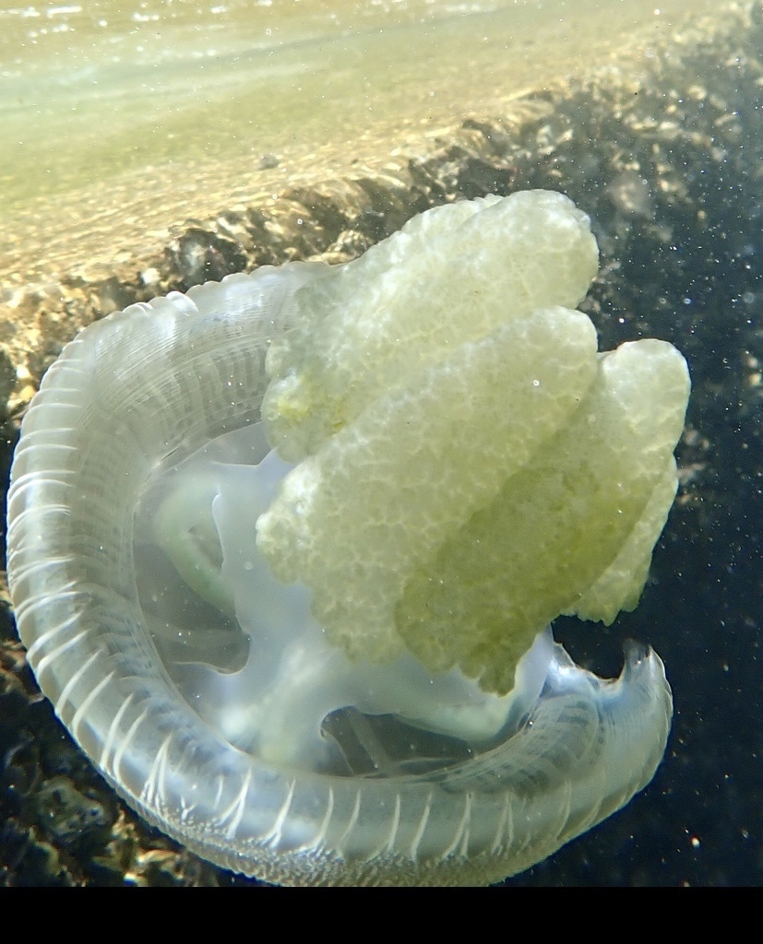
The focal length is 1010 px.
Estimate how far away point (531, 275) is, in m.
0.325
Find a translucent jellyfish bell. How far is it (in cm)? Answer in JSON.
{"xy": [286, 652], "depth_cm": 34.5}
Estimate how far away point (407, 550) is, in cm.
31.1
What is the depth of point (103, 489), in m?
0.346
